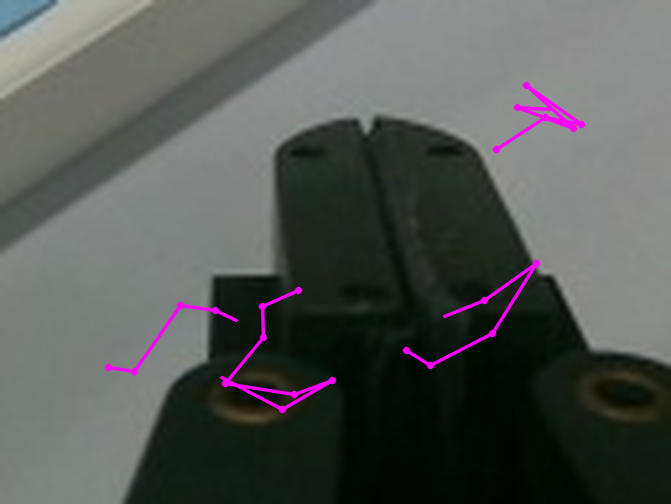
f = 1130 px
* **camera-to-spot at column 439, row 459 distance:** 82 mm
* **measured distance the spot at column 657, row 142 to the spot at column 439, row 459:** 128 mm
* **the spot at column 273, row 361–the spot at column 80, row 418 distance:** 111 mm
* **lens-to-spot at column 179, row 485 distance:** 66 mm
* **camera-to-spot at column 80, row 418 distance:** 181 mm
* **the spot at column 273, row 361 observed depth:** 78 mm
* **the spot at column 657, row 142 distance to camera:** 196 mm
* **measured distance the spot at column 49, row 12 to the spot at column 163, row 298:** 50 mm
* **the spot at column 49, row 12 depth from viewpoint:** 176 mm
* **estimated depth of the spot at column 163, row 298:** 188 mm
